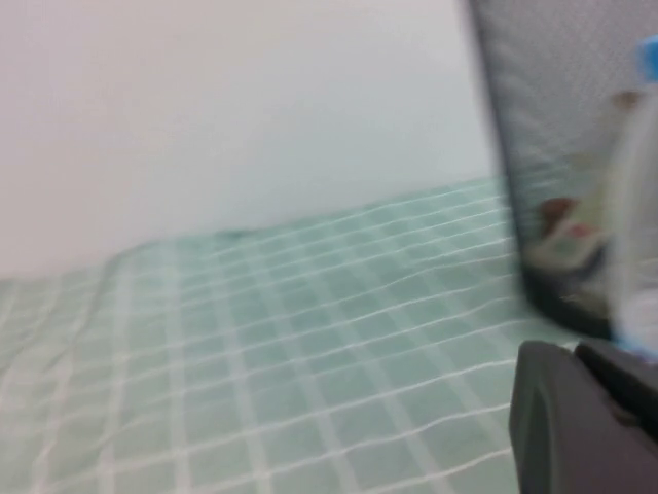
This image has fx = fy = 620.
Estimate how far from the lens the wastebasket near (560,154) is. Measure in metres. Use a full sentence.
The wastebasket near (560,154) is at a depth of 0.414 metres.
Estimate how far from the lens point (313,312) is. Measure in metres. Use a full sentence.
Point (313,312) is at a depth of 0.549 metres.
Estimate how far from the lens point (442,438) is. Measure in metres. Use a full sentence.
Point (442,438) is at a depth of 0.373 metres.
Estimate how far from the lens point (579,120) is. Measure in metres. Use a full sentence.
Point (579,120) is at a depth of 0.392 metres.
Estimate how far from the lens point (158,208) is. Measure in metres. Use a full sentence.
Point (158,208) is at a depth of 0.743 metres.
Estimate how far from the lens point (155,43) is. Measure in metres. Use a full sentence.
Point (155,43) is at a depth of 0.669 metres.
